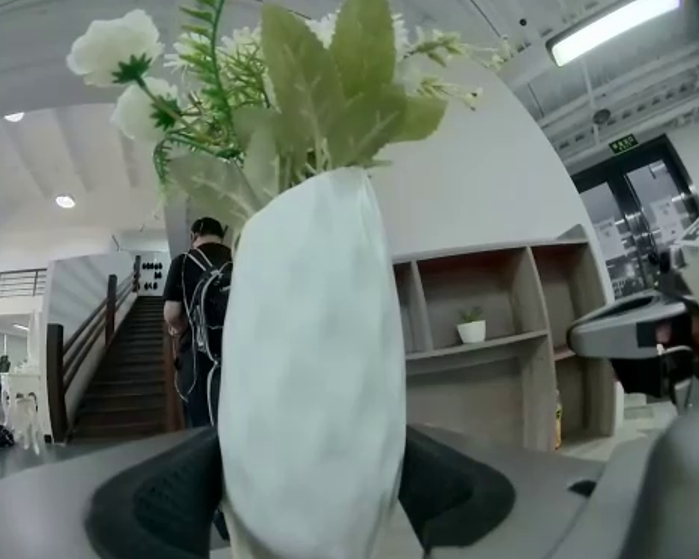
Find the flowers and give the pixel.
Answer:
(271, 78)

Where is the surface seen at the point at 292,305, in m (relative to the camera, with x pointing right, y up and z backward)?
(-0.016, -0.007, -0.064)

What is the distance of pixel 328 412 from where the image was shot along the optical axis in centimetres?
5.6

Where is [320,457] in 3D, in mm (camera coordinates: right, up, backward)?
(-6, -50, -51)

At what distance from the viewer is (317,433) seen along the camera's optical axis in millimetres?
53

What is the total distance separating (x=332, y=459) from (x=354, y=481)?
0.034ft

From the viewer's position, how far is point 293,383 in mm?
57

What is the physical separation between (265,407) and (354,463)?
31mm

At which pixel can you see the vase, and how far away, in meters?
(313, 403), 0.056 meters

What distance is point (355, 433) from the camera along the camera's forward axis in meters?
0.06

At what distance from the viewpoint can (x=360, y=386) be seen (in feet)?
0.20

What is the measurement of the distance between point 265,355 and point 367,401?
3.3 centimetres

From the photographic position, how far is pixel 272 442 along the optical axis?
0.165ft

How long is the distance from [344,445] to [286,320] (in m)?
0.04

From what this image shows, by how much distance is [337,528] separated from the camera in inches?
1.68

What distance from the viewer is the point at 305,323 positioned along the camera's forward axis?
0.06 m
